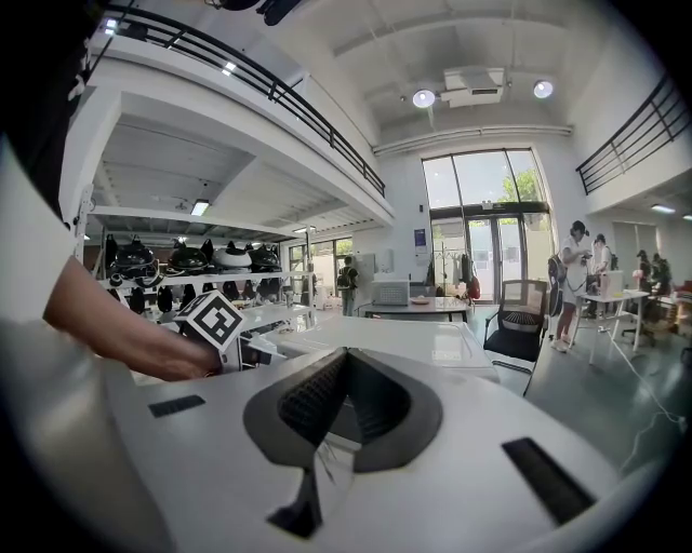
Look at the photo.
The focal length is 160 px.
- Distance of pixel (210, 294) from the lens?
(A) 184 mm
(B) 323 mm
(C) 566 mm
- (A)
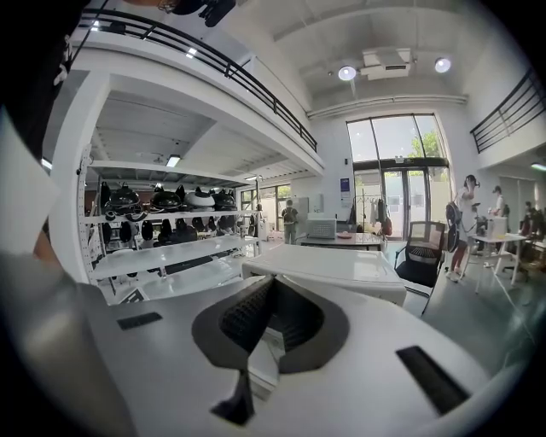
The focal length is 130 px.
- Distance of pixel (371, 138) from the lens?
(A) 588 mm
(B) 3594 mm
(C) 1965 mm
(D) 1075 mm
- (B)
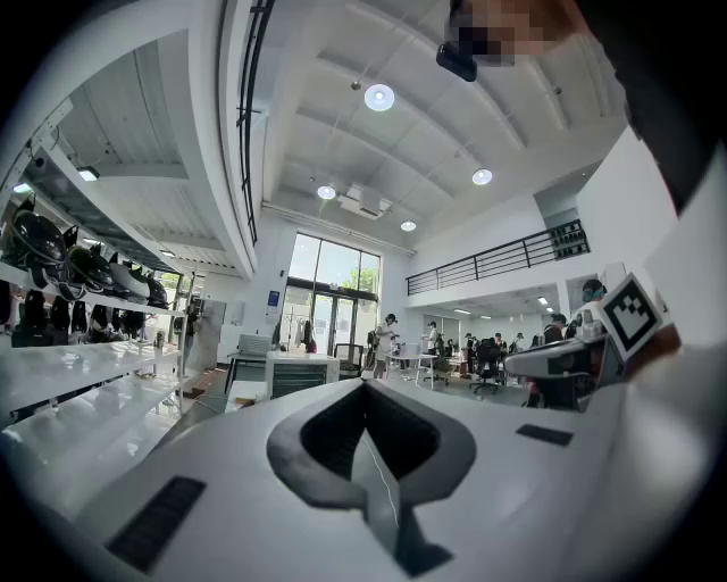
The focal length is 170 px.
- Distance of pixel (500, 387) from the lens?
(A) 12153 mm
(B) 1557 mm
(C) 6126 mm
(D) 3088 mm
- (D)
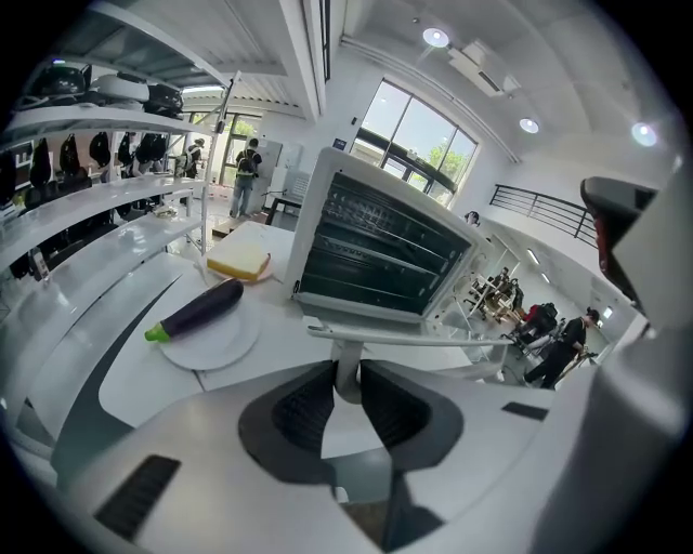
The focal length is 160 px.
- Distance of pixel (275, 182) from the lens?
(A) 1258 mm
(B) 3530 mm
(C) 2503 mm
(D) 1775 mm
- (B)
